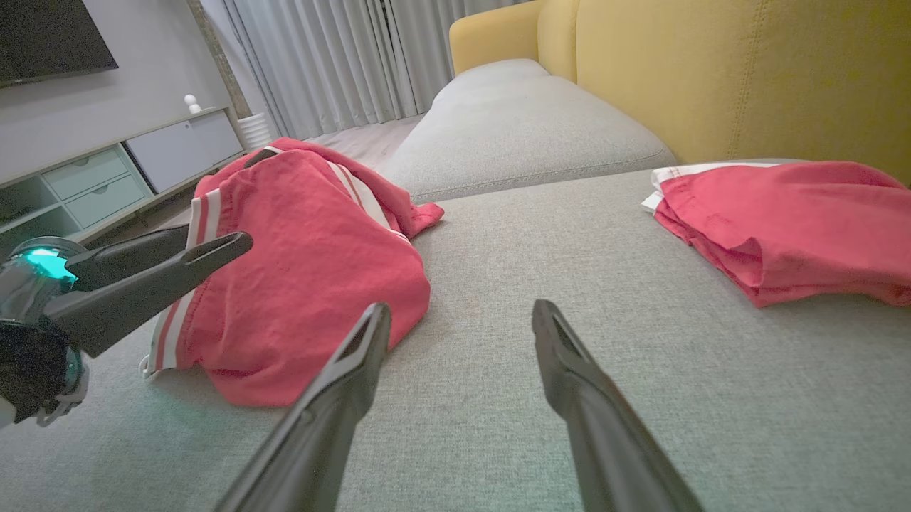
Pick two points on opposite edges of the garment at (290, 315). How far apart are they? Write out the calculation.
Real size ≈ 16.5 cm
Opposite edges: (264, 405), (340, 154)
Size in the image = √((340 - 264)² + (405 - 154)²) = 262 px
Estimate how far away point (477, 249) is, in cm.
29.0
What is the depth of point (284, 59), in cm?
331.7
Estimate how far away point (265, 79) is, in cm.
342.7
